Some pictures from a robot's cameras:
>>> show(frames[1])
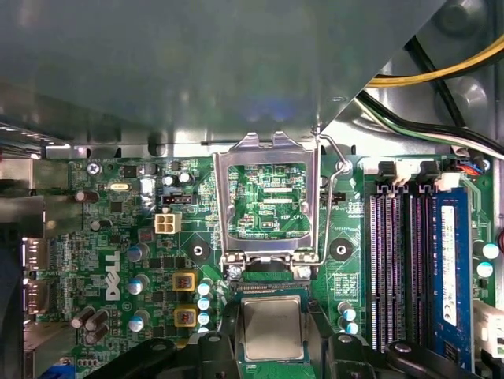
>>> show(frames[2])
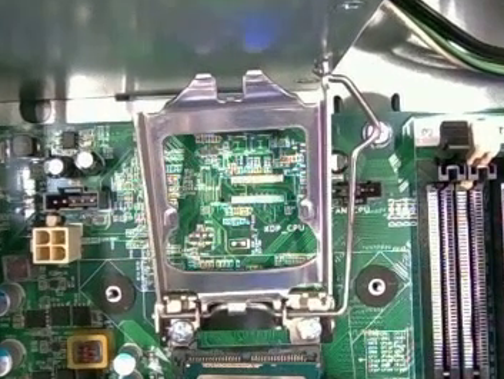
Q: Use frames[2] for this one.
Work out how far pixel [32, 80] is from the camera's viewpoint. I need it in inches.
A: It's roughly 5.6in from the lens.
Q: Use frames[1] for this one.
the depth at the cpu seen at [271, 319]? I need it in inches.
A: About 6.1in from the camera.
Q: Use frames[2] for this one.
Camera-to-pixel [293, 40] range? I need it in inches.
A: Looks like 4.6in.
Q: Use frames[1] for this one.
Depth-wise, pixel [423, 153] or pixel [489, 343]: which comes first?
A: Pixel [489, 343].
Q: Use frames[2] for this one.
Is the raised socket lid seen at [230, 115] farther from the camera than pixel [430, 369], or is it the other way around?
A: Pixel [430, 369], it's more distant.
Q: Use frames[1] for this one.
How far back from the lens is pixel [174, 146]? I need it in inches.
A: It's 6.8in away.
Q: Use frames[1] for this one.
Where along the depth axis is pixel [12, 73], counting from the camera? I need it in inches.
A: Looks like 2.9in.
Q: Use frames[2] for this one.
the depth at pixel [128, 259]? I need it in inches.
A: Pixel [128, 259] sits about 6.4in away.
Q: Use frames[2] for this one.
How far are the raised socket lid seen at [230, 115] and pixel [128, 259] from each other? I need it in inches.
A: About 2.1in, straight-line.
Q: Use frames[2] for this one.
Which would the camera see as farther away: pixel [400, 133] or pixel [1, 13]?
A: Pixel [400, 133] is further.
